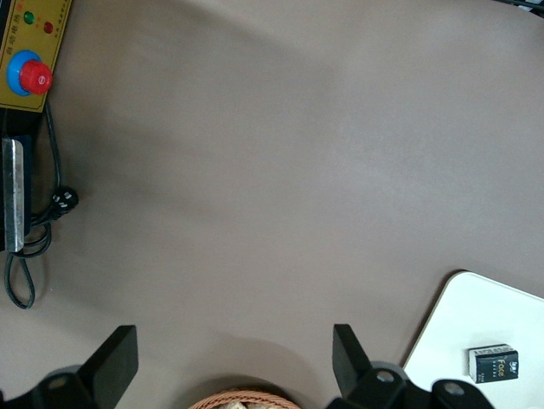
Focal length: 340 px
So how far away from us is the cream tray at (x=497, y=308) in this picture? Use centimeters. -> 52.9
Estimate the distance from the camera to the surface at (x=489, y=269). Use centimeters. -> 52.2
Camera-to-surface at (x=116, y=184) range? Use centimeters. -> 51.7
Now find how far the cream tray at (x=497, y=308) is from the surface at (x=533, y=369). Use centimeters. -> 12.8
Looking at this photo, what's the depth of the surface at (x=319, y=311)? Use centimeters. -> 54.0
